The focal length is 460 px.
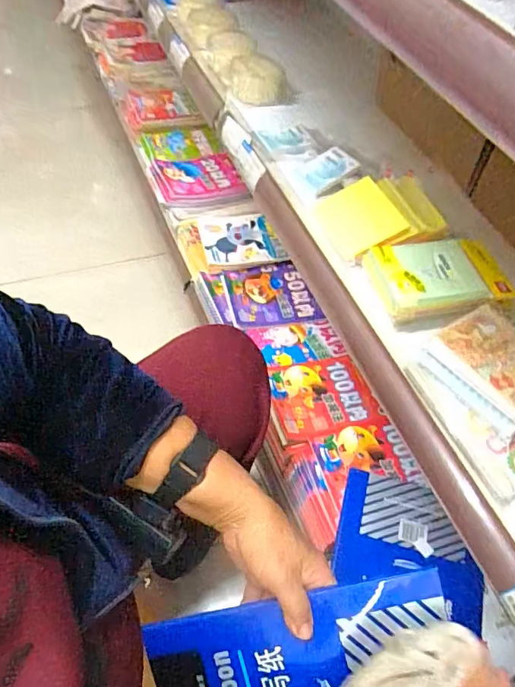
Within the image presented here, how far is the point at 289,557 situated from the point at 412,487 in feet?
1.06

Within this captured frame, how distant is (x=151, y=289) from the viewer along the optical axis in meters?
1.36

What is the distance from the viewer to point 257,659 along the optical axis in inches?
13.67

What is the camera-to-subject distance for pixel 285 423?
0.67 metres

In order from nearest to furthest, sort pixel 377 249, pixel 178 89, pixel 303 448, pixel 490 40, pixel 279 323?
pixel 490 40, pixel 377 249, pixel 303 448, pixel 279 323, pixel 178 89

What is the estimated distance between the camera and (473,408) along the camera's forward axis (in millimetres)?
426

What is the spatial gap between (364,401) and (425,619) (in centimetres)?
41.2

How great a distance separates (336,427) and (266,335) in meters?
0.23

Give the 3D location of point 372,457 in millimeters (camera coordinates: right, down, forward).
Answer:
(166, 168, 651)

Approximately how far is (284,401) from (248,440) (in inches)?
6.96

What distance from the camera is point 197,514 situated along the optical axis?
1.231 ft

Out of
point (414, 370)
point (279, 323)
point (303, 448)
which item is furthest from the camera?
point (279, 323)

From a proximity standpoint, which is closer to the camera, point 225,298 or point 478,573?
point 478,573

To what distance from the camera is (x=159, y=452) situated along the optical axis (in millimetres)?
358

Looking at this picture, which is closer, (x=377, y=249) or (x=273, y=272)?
(x=377, y=249)

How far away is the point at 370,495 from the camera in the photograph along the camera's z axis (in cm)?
59.6

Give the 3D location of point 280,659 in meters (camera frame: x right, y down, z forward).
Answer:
(0.020, 0.266, 0.346)

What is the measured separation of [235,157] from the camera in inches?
29.92

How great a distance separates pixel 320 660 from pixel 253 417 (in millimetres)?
266

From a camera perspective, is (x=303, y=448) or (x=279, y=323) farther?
(x=279, y=323)

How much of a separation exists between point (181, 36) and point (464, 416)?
858mm

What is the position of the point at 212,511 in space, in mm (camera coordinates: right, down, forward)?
(-37, 141, 365)

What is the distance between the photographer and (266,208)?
2.124ft
